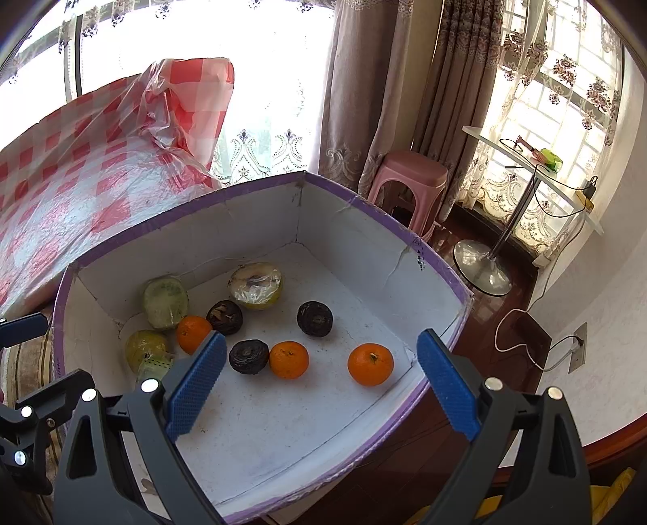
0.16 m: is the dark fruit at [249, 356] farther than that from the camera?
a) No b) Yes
b) Yes
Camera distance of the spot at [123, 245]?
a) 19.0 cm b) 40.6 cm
a) 19.0 cm
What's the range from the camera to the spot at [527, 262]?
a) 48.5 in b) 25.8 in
a) 48.5 in
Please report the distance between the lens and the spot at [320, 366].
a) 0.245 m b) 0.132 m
a) 0.245 m
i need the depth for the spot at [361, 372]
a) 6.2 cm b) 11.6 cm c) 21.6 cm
c) 21.6 cm
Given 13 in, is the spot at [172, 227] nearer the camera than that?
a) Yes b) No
a) Yes
